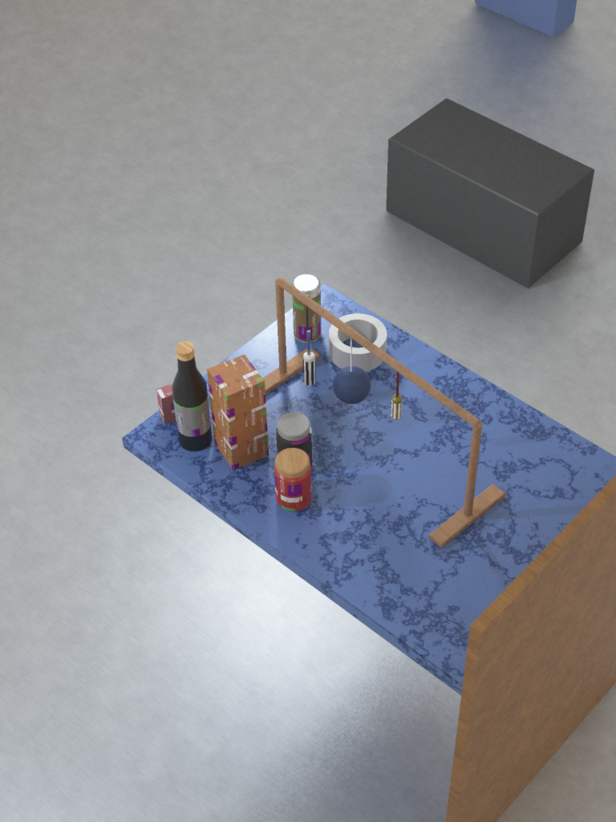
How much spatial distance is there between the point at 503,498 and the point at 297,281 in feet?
1.83

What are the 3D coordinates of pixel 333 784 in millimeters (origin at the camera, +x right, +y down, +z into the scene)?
(50, 733, 2691)

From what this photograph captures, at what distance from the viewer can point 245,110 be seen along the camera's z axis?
4.22 meters

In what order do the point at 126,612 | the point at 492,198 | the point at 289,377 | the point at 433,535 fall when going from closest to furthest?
the point at 433,535 < the point at 289,377 < the point at 126,612 < the point at 492,198

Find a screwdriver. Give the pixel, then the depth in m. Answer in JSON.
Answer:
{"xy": [396, 402], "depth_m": 2.294}

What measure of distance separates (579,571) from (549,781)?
688 mm

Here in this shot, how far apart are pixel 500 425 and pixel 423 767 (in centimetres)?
73.0

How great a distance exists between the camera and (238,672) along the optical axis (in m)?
2.87

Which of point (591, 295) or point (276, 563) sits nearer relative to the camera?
point (276, 563)

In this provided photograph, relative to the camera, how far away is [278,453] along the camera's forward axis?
7.528ft

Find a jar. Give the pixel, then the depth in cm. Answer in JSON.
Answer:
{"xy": [293, 479], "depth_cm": 227.8}

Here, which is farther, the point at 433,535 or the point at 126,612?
the point at 126,612

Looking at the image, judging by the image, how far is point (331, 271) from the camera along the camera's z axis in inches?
146.04

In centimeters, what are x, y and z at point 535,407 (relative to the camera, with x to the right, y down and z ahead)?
(55.8, -0.9, 336.0)

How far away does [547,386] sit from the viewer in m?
3.41

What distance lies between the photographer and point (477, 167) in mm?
3596

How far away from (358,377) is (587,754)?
95.0 cm

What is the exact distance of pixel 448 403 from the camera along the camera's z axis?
217.5cm

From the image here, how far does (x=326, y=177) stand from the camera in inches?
156.93
